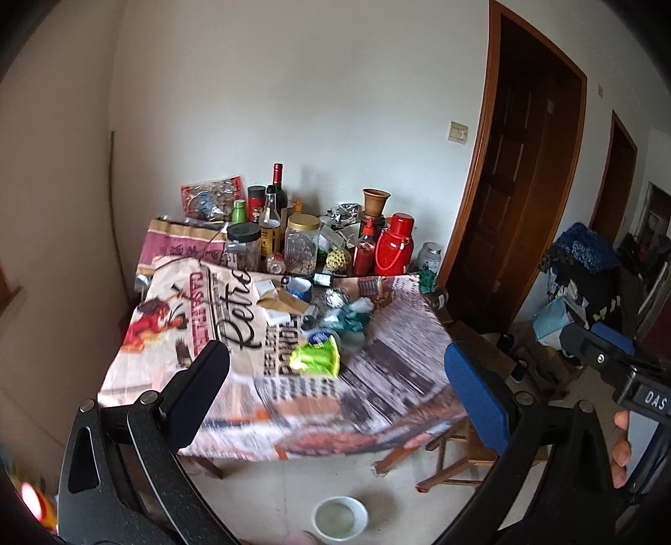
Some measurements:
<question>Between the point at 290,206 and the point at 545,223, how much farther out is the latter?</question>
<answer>376mm</answer>
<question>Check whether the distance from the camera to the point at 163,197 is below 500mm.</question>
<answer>No</answer>
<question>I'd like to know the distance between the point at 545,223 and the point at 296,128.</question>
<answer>1538mm</answer>
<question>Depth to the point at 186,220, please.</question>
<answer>684mm</answer>
